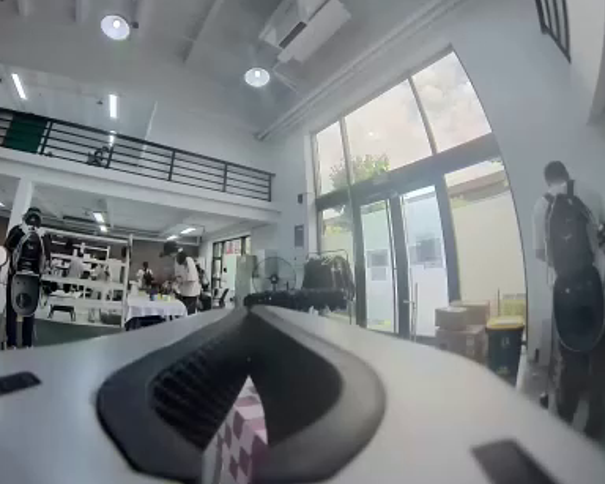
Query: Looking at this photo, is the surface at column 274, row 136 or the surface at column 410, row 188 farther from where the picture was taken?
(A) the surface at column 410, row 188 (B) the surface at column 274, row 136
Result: B
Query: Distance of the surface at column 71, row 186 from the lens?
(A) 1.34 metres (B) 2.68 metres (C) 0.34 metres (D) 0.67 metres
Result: B
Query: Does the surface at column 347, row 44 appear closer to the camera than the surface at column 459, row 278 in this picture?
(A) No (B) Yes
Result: A
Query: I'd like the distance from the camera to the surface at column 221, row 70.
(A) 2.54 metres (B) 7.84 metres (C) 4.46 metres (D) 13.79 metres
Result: C
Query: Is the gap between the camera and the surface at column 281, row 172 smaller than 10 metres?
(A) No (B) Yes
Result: B
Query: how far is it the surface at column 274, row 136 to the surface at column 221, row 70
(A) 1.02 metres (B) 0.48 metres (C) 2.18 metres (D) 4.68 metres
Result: C
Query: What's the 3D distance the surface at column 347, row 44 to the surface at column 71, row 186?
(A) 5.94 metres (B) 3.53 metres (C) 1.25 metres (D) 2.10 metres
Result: A
